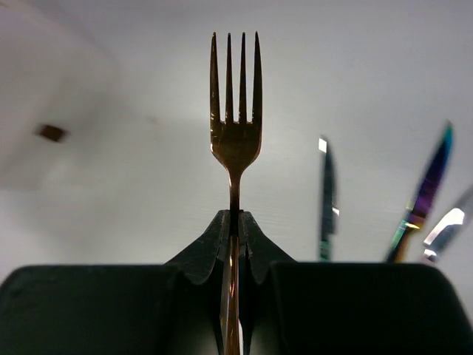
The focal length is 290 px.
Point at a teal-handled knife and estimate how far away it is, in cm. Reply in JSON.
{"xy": [419, 207], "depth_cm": 29.0}
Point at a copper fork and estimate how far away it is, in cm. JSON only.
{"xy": [235, 140], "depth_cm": 13.6}
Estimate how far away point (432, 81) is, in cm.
29.4
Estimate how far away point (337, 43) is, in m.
0.33
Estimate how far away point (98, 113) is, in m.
0.43
